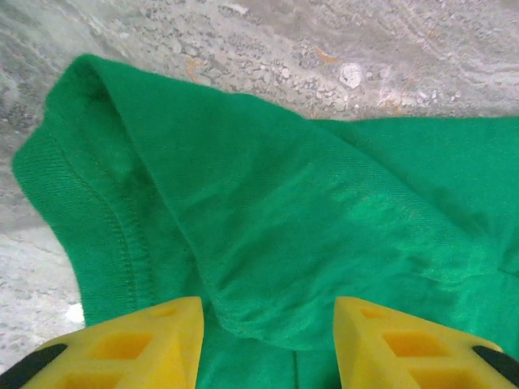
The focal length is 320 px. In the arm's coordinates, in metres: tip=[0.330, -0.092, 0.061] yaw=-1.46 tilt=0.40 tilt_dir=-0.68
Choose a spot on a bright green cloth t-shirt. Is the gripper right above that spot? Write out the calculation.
Bright green cloth t-shirt: pixel (283, 203)
Spot straight below the gripper: (253, 288)
Error right in the image ≈ 0.009 m
Error up in the image ≈ 0.030 m
Image right, in the arm's axes = (cos(yaw), sin(yaw)) = (cos(-1.46), sin(-1.46)) = (0.111, -0.994)
Image up, in the arm's axes = (-sin(yaw), cos(yaw)) = (0.994, 0.111)
Move = error right · image right + error up · image up = 0.009 · (0.111, -0.994) + 0.030 · (0.994, 0.111) = (0.031, -0.006) m
New position = tip + move = (0.330, -0.092) + (0.031, -0.006) = (0.361, -0.098) m
Length of the move = √(0.031² + (-0.006)²) = 0.032 m
Lined up (within 0.02 m)? 0.032 ≥ 0.02, so no
